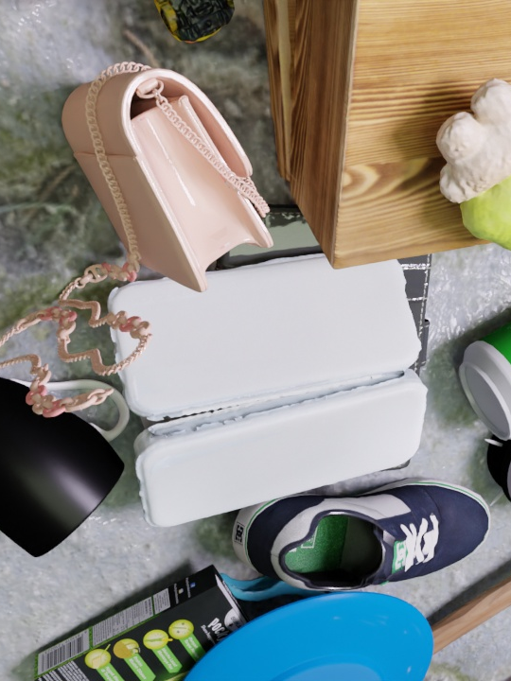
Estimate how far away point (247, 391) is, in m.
0.549
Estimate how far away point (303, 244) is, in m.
0.631
